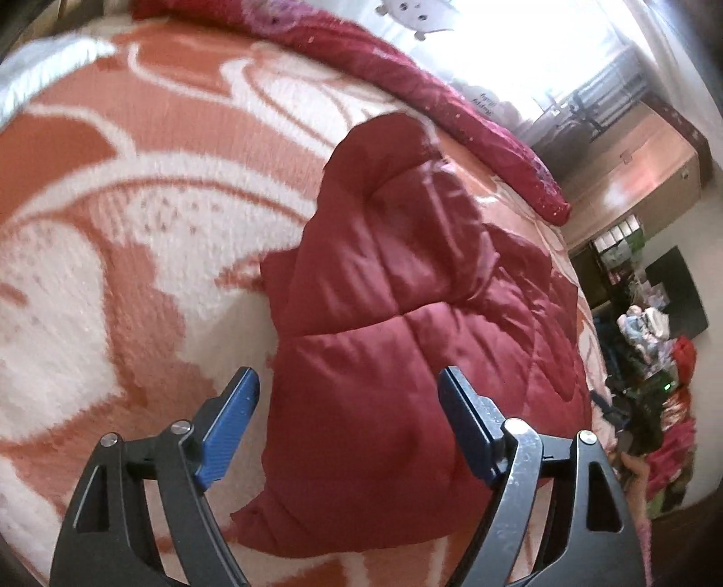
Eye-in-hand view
**Question:** I want to know how far the surface at (x=156, y=124) is from the camera. (Unit: inches) Digits only.
**Answer:** 8.3

**Question:** I want to know how far the surface at (x=497, y=110) is from the camera. (Unit: inches) Digits only.
**Answer:** 38.7

**Question:** I want to know how far the surface at (x=564, y=166) is from the camera. (Unit: inches) Digits only.
**Answer:** 61.8

**Question:** I want to know how far the surface at (x=389, y=62) is from the camera. (Unit: inches) Digits only.
**Answer:** 21.4

**Question:** I want to know how far the surface at (x=196, y=91) is from the camera. (Unit: inches) Digits only.
**Answer:** 10.4

